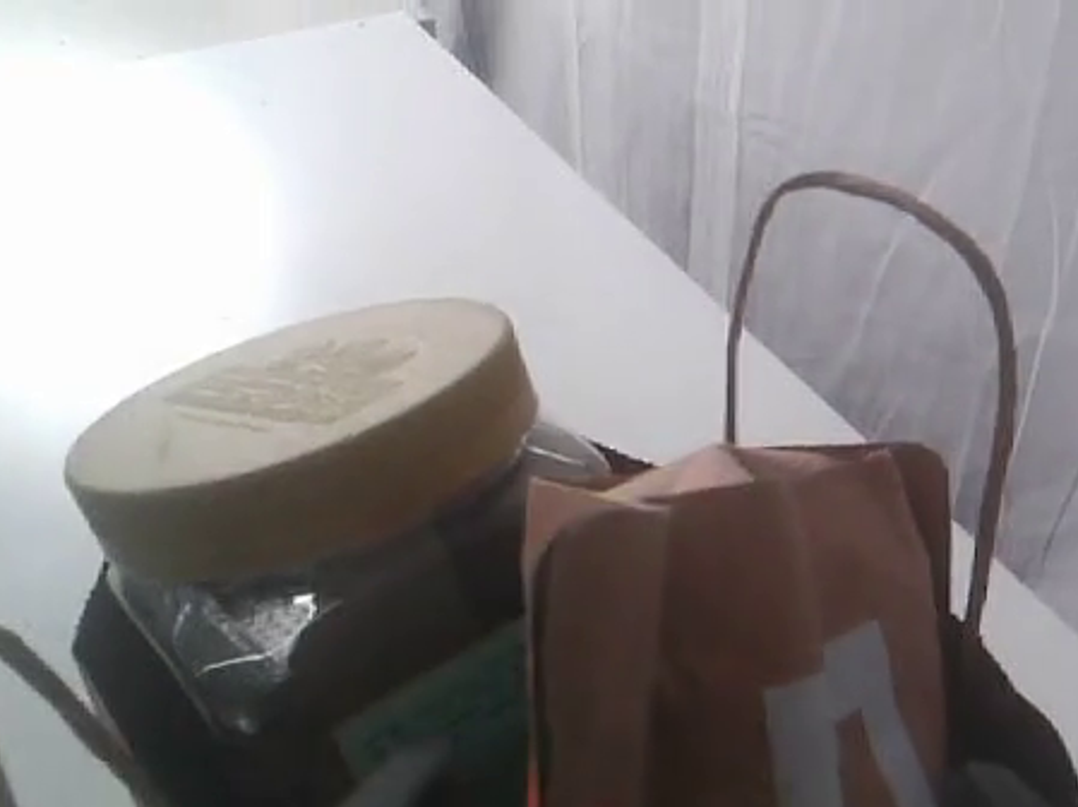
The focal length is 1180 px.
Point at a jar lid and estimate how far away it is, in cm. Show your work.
Location: (318, 438)
Opposite edges: (88, 516), (523, 371)
Size in pixels = √((523 − 88)² + (516 − 371)²) = 459 px
Real size ≈ 8.8 cm
Depth = focal length × real size ÷ size in pixels = 1180 × 8.8 ÷ 459 = 22.6 cm
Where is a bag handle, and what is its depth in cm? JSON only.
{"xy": [855, 186], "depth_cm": 77.8}
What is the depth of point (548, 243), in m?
0.867
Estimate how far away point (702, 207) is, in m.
0.964
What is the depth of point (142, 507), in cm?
21.8
